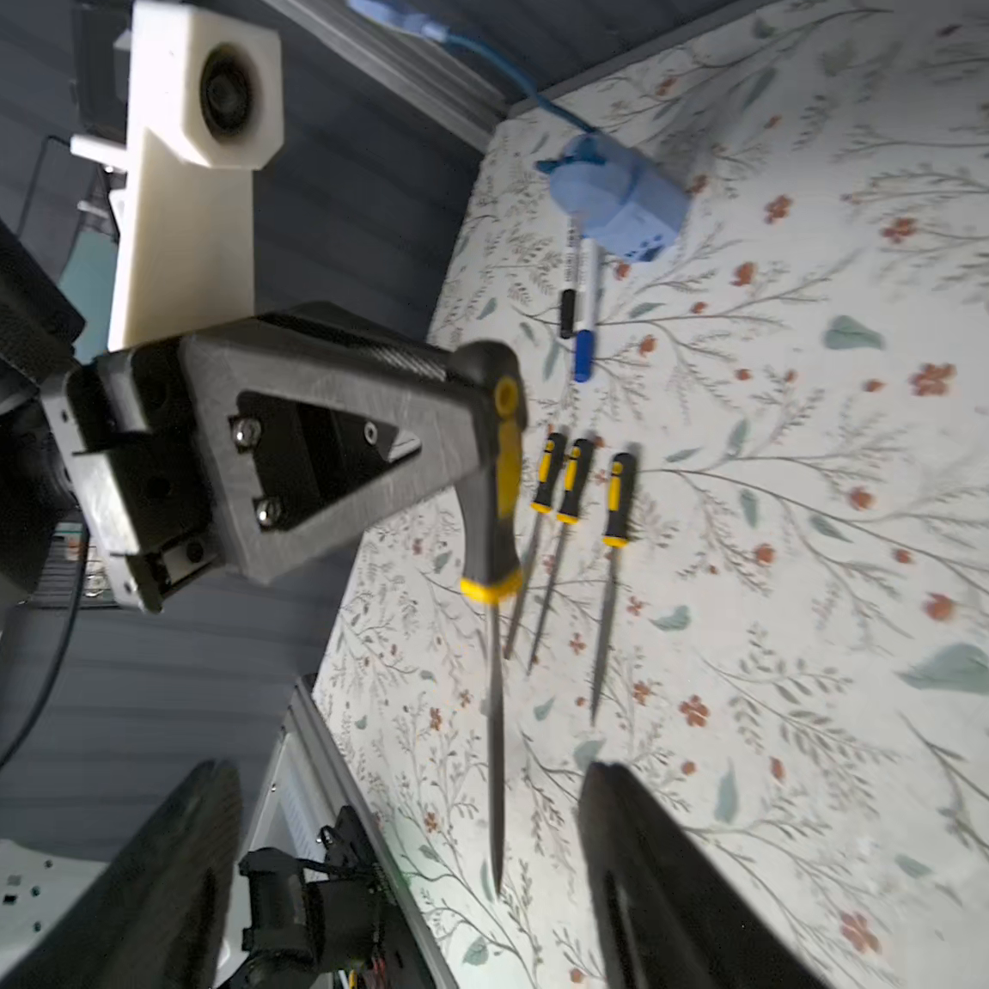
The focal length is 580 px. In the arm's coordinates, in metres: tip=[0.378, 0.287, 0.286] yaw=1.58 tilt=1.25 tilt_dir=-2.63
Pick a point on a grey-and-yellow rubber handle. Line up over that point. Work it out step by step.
Grey-and-yellow rubber handle: at (482, 363)
Going straight down, the gripper lands at: (985, 810)
Gap right in the picture ≈ 0.004 m
Gap up in the picture ≈ 0.089 m
Picture right, in the arm's axes = (cos(yaw), sin(yaw)) = (cos(1.58), sin(1.58)) = (-0.009, 1.000)
Picture up, in the arm's axes = (-sin(yaw), cos(yaw)) = (-1.000, -0.009)
Move = gap right · picture right + gap up · picture up = 0.004 · (-0.009, 1.000) + 0.089 · (-1.000, -0.009) = (-0.089, 0.003) m
Goal = tip + move = (0.378, 0.287) + (-0.089, 0.003) = (0.289, 0.290) m
Distance to move = √((-0.089)² + 0.003²) = 0.089 m
Lined up already (within 0.02 m)? 0.089 ≥ 0.02, so no
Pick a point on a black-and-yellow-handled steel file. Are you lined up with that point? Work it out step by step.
Black-and-yellow-handled steel file: at (620, 485)
Going straight down, the gripper lands at: (985, 810)
Gap right in the picture ≈ -0.124 m
Gap up in the picture ≈ 0.184 m
Picture right, in the arm's axes = (cos(yaw), sin(yaw)) = (cos(1.58), sin(1.58)) = (-0.009, 1.000)
Picture up, in the arm's axes = (-sin(yaw), cos(yaw)) = (-1.000, -0.009)
Move = gap right · picture right + gap up · picture up = -0.124 · (-0.009, 1.000) + 0.184 · (-1.000, -0.009) = (-0.183, -0.126) m
Goal = tip + move = (0.378, 0.287) + (-0.183, -0.126) = (0.195, 0.161) m
Distance to move = √((-0.183)² + (-0.126)²) = 0.222 m
Lined up (within 0.02 m)? 0.222 ≥ 0.02, so no
